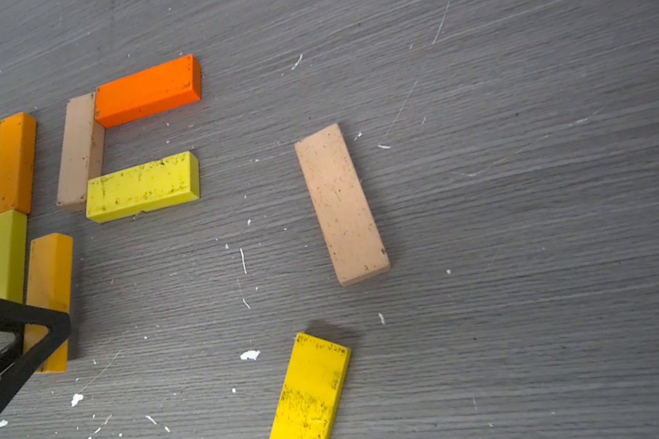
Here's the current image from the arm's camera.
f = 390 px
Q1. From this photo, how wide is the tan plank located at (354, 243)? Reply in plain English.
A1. For the tan plank located at (354, 243), the width is 2.9 centimeters.

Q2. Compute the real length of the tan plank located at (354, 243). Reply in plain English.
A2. In the real world, the longest dimension of the tan plank located at (354, 243) is about 9.0 centimeters.

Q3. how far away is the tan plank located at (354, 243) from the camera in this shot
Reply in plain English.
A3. The range from the camera to the tan plank located at (354, 243) is 22.0 centimeters.

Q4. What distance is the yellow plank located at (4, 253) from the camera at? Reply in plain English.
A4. The range from the camera to the yellow plank located at (4, 253) is 32.2 centimeters.

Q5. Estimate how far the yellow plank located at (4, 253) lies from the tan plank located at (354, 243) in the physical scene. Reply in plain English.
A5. The actual distance between the tan plank located at (354, 243) and the yellow plank located at (4, 253) is close to 28.5 centimeters.

